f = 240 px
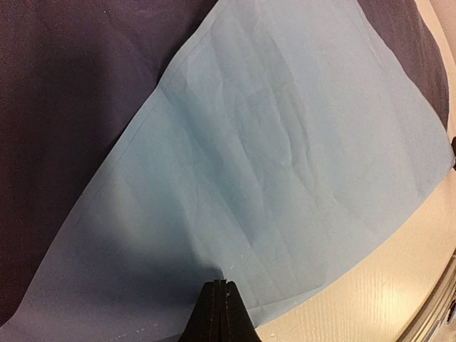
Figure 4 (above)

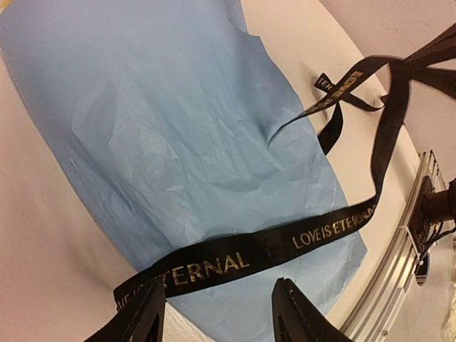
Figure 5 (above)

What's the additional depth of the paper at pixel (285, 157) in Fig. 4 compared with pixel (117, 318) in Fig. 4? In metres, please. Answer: about 0.031 m
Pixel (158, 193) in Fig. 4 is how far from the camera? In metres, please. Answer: about 0.088 m
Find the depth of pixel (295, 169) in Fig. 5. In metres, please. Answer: about 0.202 m
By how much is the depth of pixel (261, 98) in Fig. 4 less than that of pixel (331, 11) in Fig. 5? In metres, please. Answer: 0.382 m
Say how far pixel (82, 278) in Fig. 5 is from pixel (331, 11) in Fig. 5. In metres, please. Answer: about 0.701 m
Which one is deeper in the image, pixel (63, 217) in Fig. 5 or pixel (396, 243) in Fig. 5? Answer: pixel (396, 243) in Fig. 5
